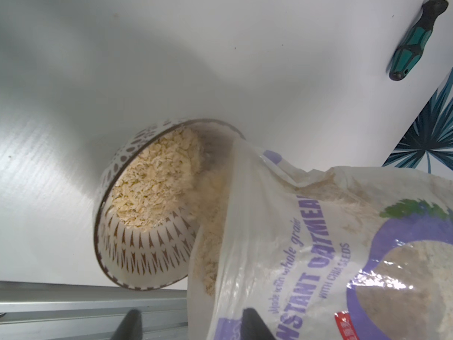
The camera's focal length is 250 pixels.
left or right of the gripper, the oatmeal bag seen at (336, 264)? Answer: Right
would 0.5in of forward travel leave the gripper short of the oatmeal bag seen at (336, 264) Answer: Yes
